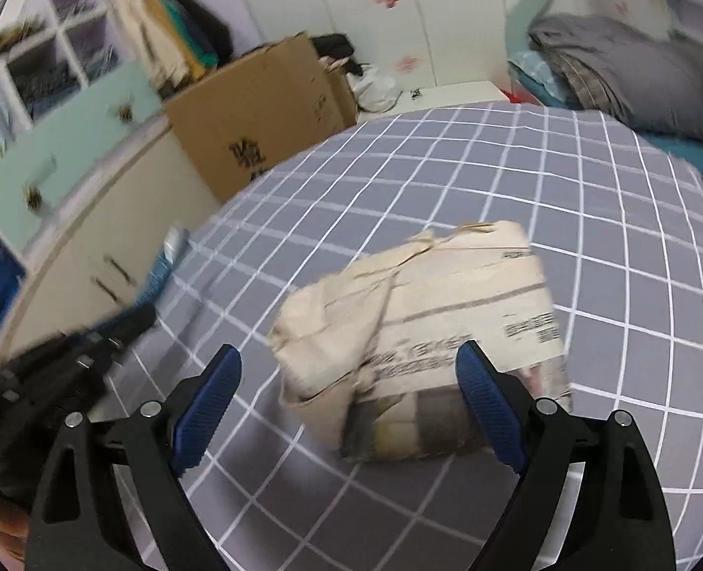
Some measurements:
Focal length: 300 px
> So how far away from us is the crumpled newspaper at (421,335) in this picture?
~5.2 in.
> i need the depth for the surface at (249,72)
~24.2 in.
> For the log: distance between the crumpled newspaper at (421,335) and the surface at (564,125)?
~10.4 in.
> Please identify which of the surface at (441,103) and the surface at (509,315) is nearest the camera.
The surface at (509,315).
> What is the distance between the camera and the surface at (423,481)?
~4.1 in.
